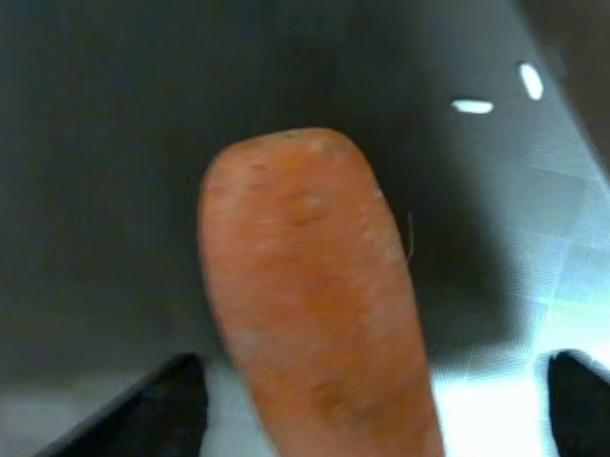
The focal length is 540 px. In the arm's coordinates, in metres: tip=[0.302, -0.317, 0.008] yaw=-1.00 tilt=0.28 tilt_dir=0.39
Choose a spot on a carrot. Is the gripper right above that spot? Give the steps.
Carrot: at (304, 261)
Going straight down, the gripper lands at: (372, 380)
Offset right in the image ≈ -0.010 m
Offset up in the image ≈ 0.027 m
Image right, in the arm's axes = (cos(yaw), sin(yaw)) = (cos(-1.00), sin(-1.00)) = (0.540, -0.841)
Image up, in the arm's axes = (-sin(yaw), cos(yaw)) = (0.841, 0.540)
Move = offset right · image right + offset up · image up = -0.010 · (0.540, -0.841) + 0.027 · (0.841, 0.540) = (0.017, 0.023) m
Target = tip + move = (0.302, -0.317) + (0.017, 0.023) = (0.319, -0.294) m
Distance to move = √(0.017² + 0.023²) = 0.029 m
Lined up (within 0.02 m)? 0.029 ≥ 0.02, so no
